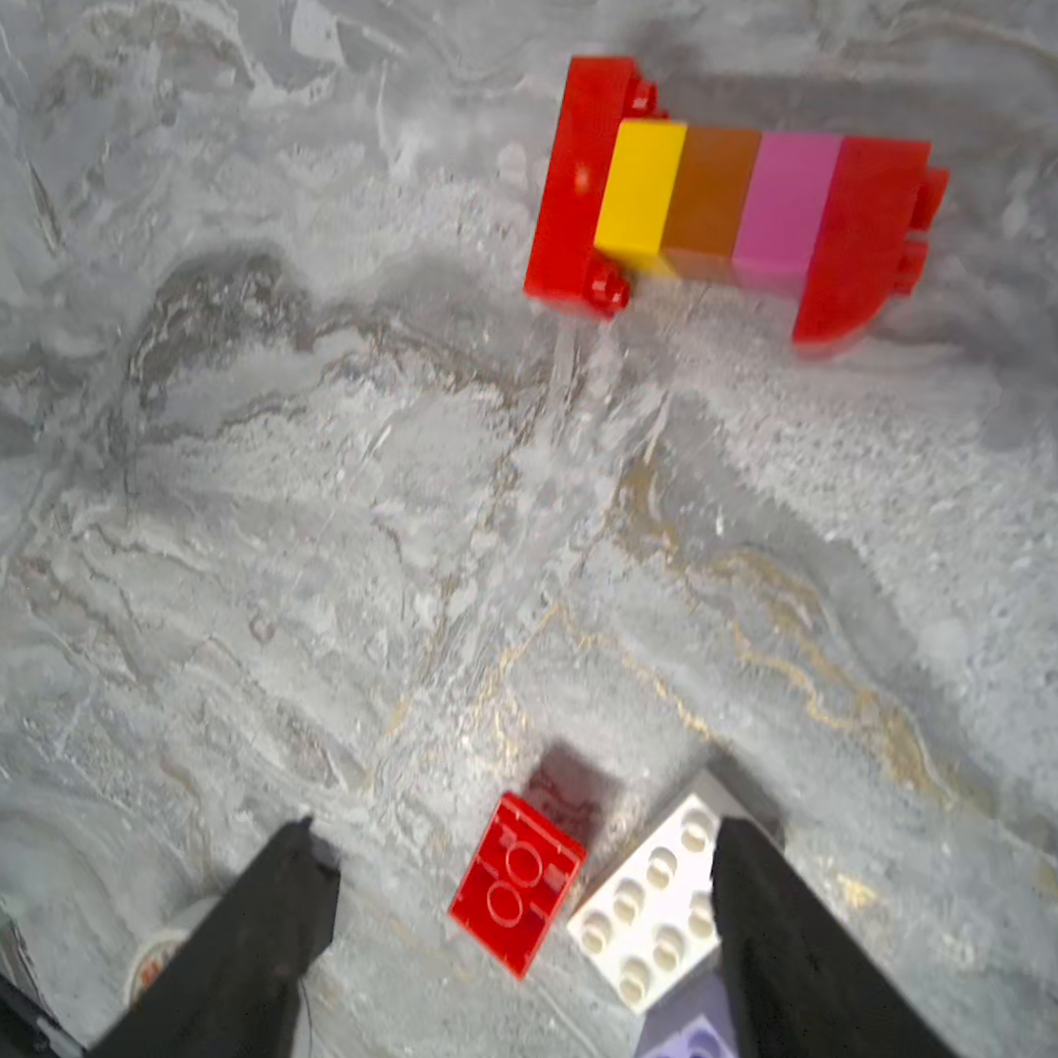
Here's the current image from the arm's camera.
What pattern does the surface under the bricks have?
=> A marbled pattern with swirling veins
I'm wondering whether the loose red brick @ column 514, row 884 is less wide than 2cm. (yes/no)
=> no
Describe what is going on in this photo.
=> A gripper with two dark fingers is above a marbled surface with toy building bricks on it. Several bricks are joined together near the top right, and a few more lie near the fingers at the bottom.
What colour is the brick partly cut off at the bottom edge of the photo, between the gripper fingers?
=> Light purple
